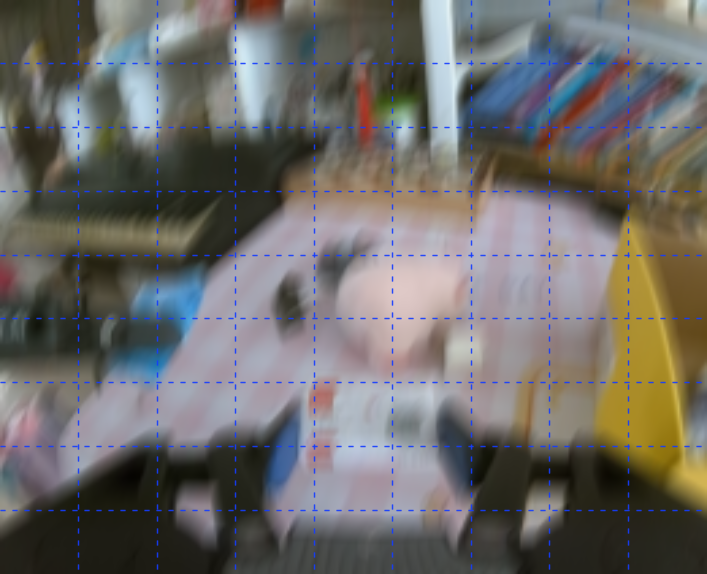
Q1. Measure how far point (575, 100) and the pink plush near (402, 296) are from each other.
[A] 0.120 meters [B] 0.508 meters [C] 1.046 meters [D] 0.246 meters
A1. B

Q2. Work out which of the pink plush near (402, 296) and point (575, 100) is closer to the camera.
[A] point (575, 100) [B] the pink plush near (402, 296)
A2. B

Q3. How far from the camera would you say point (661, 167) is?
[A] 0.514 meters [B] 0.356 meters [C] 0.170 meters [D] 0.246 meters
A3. A

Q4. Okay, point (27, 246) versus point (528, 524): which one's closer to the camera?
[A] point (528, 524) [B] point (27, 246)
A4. A

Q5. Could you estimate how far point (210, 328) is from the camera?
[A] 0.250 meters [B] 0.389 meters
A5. B

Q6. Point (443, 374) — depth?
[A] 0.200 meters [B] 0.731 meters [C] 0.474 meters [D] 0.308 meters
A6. D

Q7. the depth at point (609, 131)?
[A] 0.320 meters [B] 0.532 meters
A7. B

